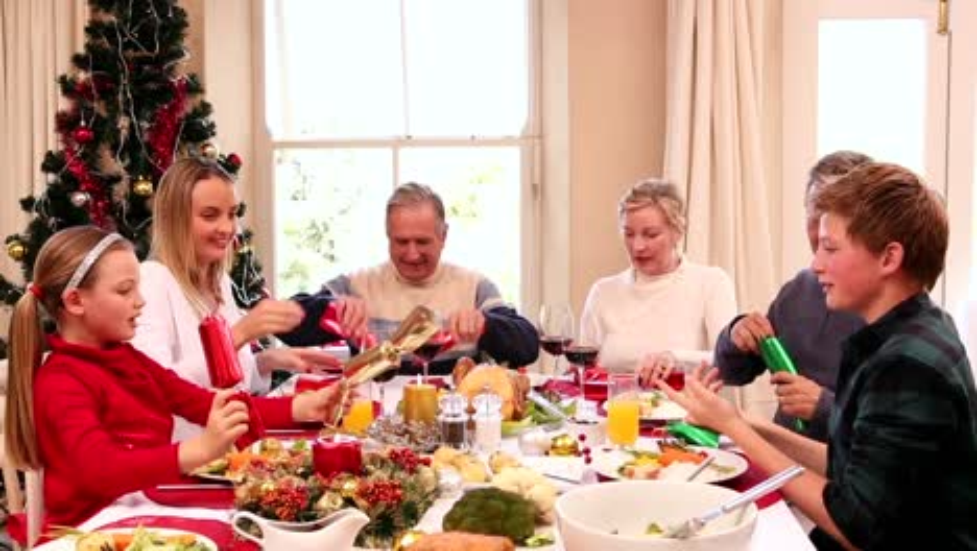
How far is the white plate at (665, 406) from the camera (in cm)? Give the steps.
Edges: (641, 409), (686, 411)
Physical size: about 9.7 cm
Size in the image = sqrt((686 - 641)^2 + (411 - 409)^2) = 45 px
Focal length: about 1090 px
Distance from the camera = focal length * physical size / size in the image = 1090 * 9.7 / 45 = 235.0 cm
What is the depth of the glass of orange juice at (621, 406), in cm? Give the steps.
Edges: (623, 374), (623, 447)
Physical size: about 13.9 cm
Size in the image = 447 - 374 = 73 px
Distance from the camera = focal length * physical size / size in the image = 1090 * 13.9 / 73 = 207.5 cm
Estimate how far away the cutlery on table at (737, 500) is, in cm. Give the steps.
Edges: (670, 537), (804, 468)
Physical size: about 18.8 cm
Size in the image = sqrt((804 - 670)^2 + (537 - 468)^2) = 151 px
Distance from the camera = focal length * physical size / size in the image = 1090 * 18.8 / 151 = 135.7 cm
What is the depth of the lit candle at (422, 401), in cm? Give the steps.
Edges: (422, 382), (422, 423)
Physical size: about 8.1 cm
Size in the image = 423 - 382 = 41 px
Distance from the camera = focal length * physical size / size in the image = 1090 * 8.1 / 41 = 215.3 cm
